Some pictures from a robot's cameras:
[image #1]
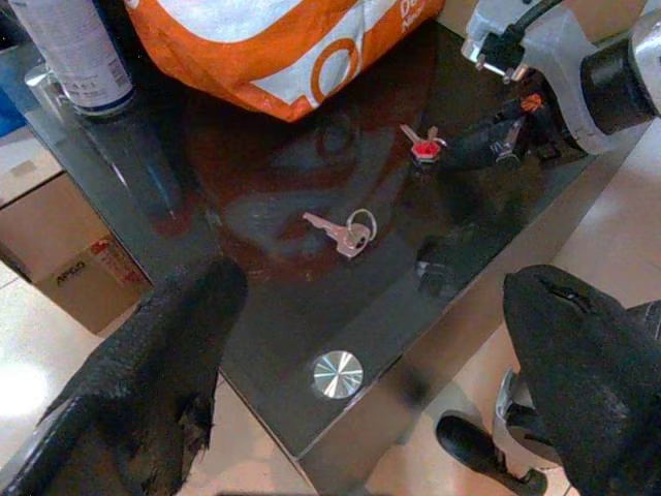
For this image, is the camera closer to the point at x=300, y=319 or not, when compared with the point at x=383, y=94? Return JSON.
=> {"result": true}
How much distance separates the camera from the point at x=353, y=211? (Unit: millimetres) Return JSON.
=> {"result_mm": 311}
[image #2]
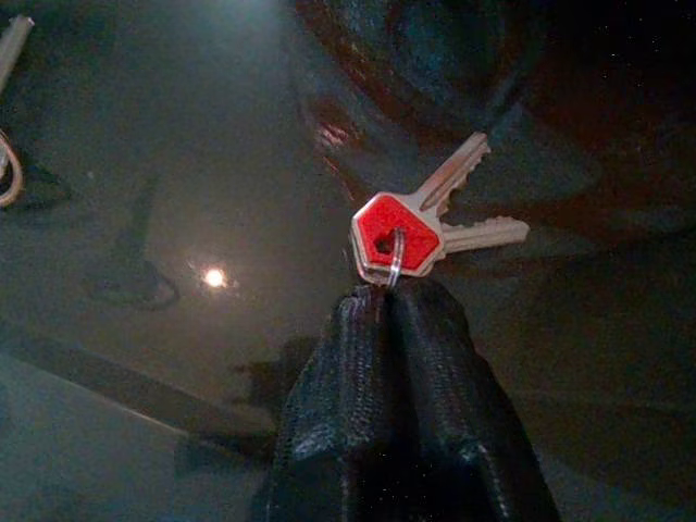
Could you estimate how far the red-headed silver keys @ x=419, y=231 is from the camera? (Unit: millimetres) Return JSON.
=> {"result_mm": 110}
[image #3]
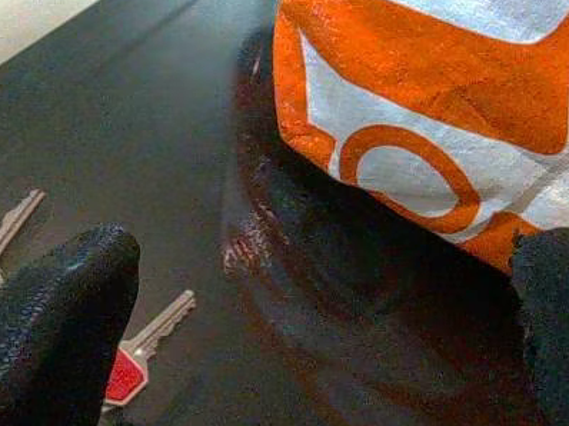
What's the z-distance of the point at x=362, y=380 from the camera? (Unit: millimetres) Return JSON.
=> {"result_mm": 213}
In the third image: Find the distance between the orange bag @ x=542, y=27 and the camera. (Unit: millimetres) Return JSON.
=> {"result_mm": 153}
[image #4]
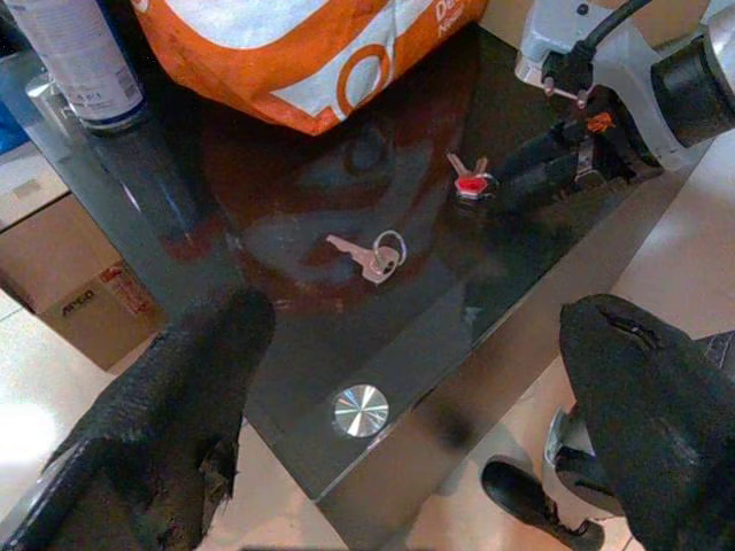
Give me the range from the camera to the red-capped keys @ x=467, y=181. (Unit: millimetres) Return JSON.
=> {"result_mm": 326}
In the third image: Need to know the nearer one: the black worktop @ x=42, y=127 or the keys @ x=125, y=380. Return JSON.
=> {"result": "keys"}
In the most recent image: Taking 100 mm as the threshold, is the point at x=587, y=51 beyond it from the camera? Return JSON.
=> {"result": true}
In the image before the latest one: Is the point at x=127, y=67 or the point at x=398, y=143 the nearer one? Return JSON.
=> {"result": "point at x=398, y=143"}
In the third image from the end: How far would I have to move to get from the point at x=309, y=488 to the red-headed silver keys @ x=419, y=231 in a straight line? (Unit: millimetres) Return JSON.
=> {"result_mm": 69}
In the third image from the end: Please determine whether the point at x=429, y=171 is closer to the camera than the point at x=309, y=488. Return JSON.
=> {"result": false}
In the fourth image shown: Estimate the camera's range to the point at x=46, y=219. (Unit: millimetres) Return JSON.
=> {"result_mm": 736}
